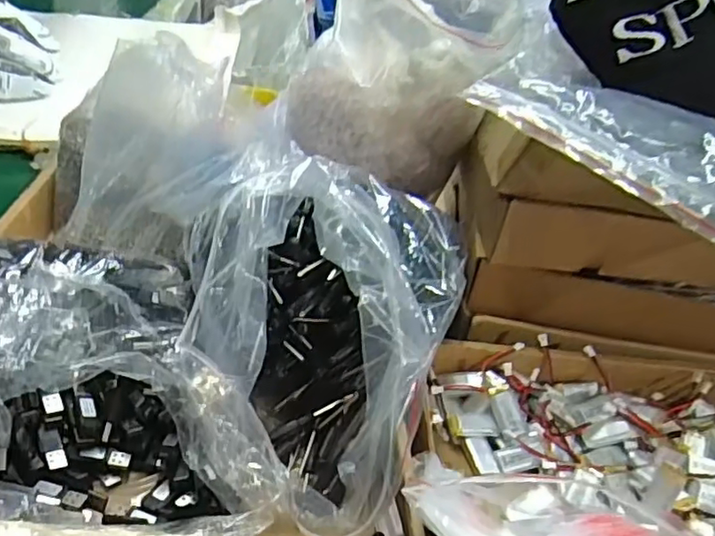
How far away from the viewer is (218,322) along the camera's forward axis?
1.351 feet

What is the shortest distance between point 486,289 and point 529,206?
0.080m

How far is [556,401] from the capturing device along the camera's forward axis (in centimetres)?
50.0

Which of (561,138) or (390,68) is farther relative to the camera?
(390,68)

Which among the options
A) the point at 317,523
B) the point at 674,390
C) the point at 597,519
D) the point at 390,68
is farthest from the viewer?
the point at 390,68

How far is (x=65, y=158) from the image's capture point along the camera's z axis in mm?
646

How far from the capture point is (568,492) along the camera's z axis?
45.3 cm

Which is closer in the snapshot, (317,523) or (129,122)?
(317,523)

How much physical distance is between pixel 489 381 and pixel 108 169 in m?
0.386

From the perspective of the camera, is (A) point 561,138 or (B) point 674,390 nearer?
(A) point 561,138

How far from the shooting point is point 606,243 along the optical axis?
54.1 centimetres

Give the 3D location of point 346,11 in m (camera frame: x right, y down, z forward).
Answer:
(-0.014, -0.230, 0.632)

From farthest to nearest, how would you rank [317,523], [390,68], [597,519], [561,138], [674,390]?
[390,68], [674,390], [561,138], [317,523], [597,519]

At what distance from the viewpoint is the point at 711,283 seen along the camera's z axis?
54.0 cm

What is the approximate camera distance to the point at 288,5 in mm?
1924

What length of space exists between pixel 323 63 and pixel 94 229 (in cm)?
26.1

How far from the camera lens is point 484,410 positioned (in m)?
0.512

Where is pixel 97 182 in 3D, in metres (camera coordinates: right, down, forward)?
(-0.239, -0.075, 0.573)

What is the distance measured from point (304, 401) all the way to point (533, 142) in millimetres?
257

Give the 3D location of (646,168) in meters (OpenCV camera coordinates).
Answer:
(0.186, -0.060, 0.449)

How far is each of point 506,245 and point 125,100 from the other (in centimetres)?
35.3

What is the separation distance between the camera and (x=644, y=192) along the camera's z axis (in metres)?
0.425

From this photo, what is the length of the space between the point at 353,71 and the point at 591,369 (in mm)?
333
